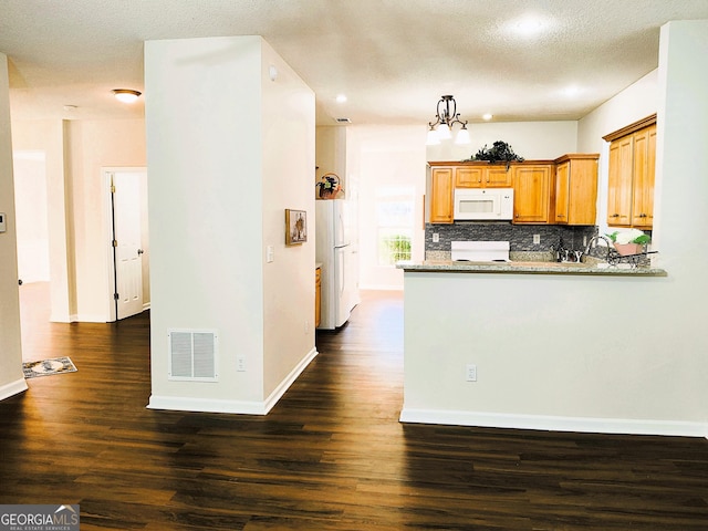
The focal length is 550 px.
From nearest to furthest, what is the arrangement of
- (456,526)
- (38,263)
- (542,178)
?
(456,526) < (542,178) < (38,263)

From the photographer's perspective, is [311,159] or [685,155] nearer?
[685,155]

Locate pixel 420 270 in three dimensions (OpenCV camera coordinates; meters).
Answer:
(0.46, 0.03, 3.78)

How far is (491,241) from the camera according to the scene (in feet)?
24.0

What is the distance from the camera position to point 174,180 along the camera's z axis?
3.97 metres

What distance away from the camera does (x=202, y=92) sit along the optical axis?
389cm

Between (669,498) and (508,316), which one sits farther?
(508,316)

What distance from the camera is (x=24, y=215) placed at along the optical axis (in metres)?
11.6

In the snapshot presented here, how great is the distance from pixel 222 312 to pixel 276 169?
116 centimetres

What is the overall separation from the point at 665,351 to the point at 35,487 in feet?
12.6

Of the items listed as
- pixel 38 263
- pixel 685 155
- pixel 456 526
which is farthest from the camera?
pixel 38 263

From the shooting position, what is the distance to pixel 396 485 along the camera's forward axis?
2904 mm

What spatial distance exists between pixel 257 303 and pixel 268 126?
1.30 m

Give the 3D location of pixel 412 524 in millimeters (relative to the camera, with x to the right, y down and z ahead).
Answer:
(267, 1192, 2508)

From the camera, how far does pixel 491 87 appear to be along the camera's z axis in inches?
210

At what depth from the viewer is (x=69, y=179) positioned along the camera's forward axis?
24.2 ft

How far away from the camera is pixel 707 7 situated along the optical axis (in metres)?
3.30

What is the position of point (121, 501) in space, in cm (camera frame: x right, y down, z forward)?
(-116, 118, 271)

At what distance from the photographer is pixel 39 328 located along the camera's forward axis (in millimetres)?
7023

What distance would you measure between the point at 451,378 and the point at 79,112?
565cm

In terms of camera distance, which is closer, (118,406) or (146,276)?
(118,406)

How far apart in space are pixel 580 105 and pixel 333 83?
115 inches

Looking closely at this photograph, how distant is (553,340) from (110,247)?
6.02 m
